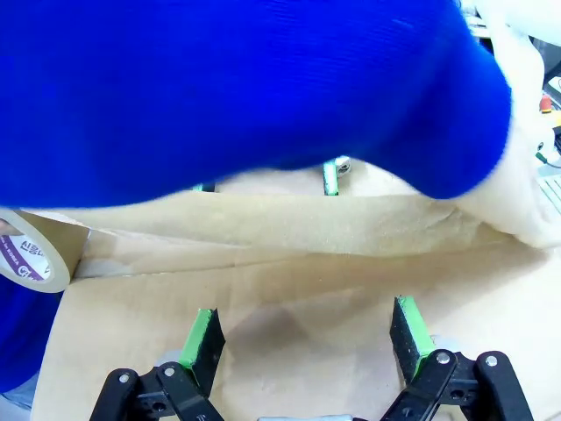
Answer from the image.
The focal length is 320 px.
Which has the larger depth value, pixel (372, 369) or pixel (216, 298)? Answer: pixel (216, 298)
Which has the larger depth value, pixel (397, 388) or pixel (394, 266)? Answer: pixel (394, 266)
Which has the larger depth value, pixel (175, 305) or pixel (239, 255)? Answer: pixel (239, 255)
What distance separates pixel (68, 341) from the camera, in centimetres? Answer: 28.8 cm
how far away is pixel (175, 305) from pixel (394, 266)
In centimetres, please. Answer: 21.3 cm
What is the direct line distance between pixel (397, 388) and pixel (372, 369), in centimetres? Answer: 2.6 cm
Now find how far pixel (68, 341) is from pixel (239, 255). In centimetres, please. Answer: 22.9 cm
